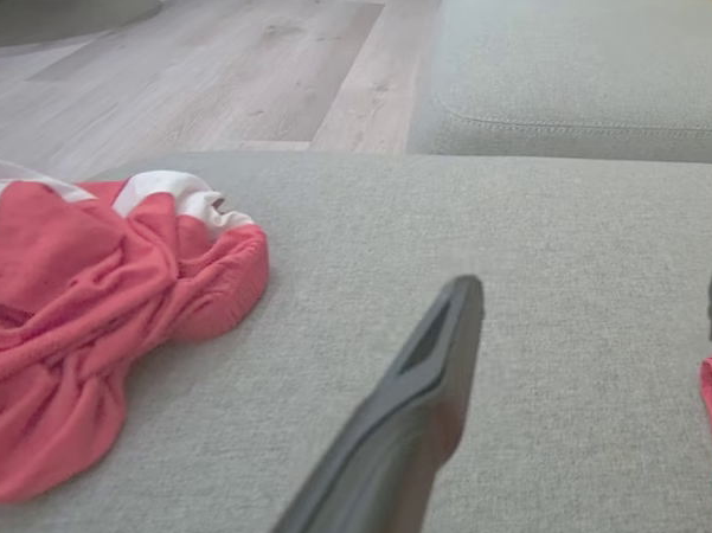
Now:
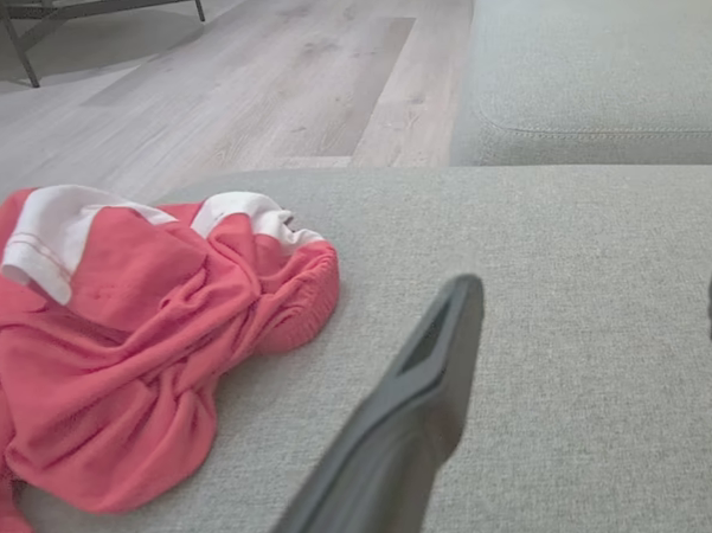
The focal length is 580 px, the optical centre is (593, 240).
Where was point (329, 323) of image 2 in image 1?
[255, 310]
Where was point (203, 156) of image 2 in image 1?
[154, 137]
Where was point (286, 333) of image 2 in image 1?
[204, 319]
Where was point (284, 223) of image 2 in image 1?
[213, 205]
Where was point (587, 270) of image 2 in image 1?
[529, 263]
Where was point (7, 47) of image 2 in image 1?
out of view
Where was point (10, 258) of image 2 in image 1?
out of view
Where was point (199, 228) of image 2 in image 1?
[120, 207]
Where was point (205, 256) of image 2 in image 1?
[122, 236]
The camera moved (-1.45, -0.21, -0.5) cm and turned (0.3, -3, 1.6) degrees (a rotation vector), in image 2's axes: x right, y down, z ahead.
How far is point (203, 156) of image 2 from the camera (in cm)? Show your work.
Match in image 1: (154, 137)
Lens distortion: too large to triangulate
Depth ≈ 121.6 cm
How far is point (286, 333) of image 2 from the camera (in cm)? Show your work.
Match in image 1: (204, 319)
Lens distortion: too large to triangulate
Depth ≈ 26.2 cm
